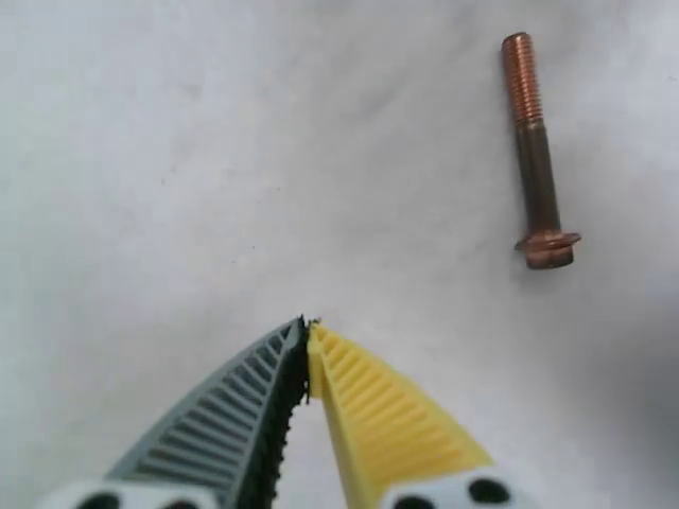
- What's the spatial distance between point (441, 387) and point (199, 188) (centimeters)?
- Estimated: 12.6 centimeters.
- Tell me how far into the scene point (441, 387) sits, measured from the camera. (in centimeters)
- Approximately 18.8 centimeters.
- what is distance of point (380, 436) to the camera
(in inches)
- About 3.7 inches.
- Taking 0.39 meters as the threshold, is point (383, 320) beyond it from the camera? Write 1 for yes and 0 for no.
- 0
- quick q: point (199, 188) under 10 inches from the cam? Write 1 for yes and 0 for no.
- 1
